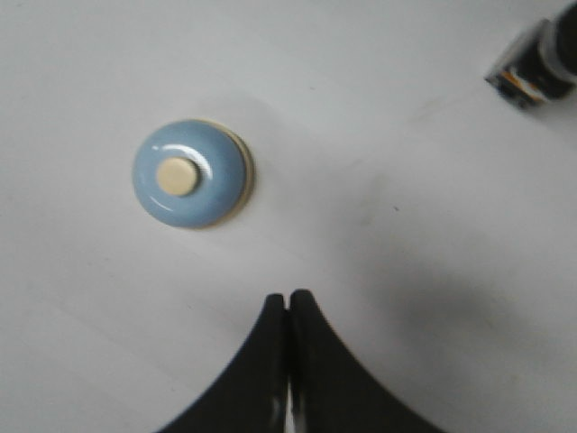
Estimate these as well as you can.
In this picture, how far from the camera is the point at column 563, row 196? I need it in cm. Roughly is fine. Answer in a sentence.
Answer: It's 23 cm away.
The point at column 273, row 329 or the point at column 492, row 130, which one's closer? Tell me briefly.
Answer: Closer: the point at column 273, row 329
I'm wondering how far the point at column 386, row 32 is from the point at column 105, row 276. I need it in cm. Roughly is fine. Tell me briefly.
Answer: Estimated: 19 cm.
